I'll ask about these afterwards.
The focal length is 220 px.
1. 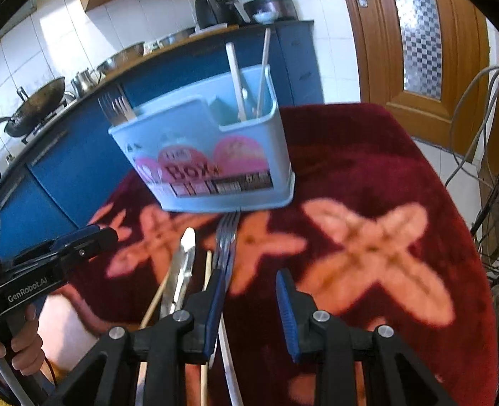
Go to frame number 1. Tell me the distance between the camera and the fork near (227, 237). 0.220 metres.
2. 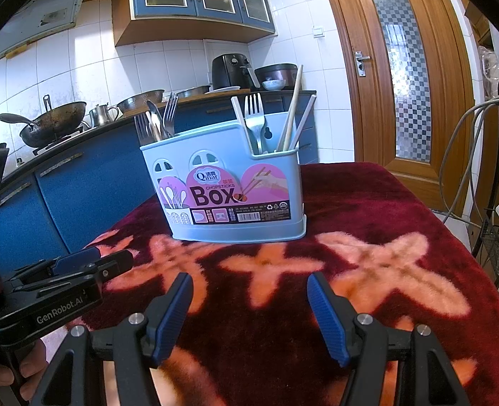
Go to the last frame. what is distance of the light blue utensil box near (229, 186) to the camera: 0.237 metres.
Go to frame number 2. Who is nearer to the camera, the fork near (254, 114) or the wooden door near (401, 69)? The fork.
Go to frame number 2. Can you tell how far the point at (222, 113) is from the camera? 0.886 metres.
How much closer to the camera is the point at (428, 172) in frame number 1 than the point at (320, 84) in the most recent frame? 1.138 metres.
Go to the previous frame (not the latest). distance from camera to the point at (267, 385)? 0.112 metres.
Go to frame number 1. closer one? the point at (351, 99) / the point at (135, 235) The point at (135, 235).
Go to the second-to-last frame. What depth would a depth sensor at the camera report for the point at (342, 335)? 0.062 metres.
